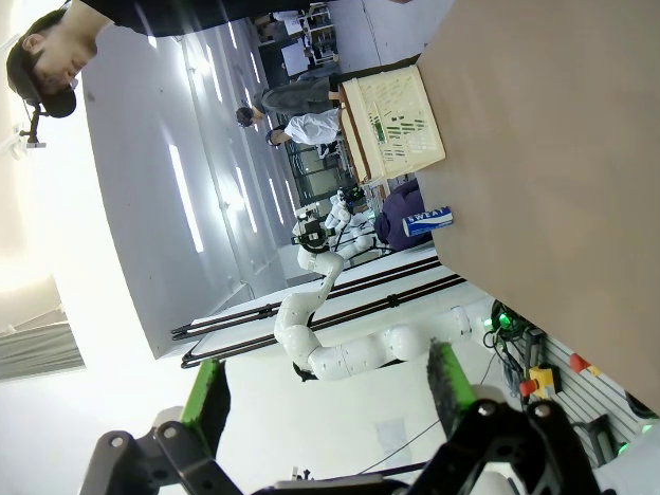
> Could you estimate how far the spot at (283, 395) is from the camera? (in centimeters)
194.2 cm or so.
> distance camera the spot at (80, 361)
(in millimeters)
Roughly 2559 mm from the viewpoint.
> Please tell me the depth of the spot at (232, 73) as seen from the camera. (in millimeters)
It's roughly 5735 mm from the lens.
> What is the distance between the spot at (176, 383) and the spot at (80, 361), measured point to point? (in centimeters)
~109.1 cm
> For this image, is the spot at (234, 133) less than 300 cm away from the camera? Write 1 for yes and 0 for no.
0
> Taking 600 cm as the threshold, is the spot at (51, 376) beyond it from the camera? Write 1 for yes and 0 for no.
0
